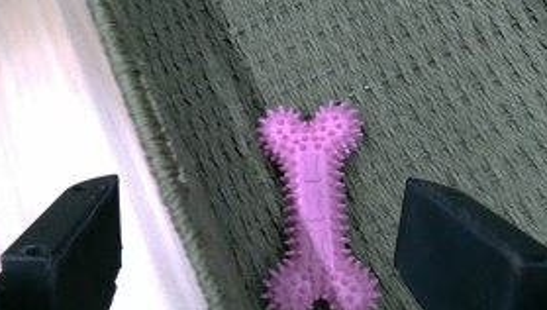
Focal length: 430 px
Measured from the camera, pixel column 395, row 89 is 27.1 centimetres away.
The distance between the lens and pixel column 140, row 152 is 26.9 centimetres.
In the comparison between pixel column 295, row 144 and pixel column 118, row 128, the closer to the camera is pixel column 295, row 144.
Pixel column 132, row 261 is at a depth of 25.2 centimetres.
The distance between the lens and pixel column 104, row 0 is 16.2 centimetres.
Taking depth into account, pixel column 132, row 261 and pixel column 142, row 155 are 6.7 centimetres apart.
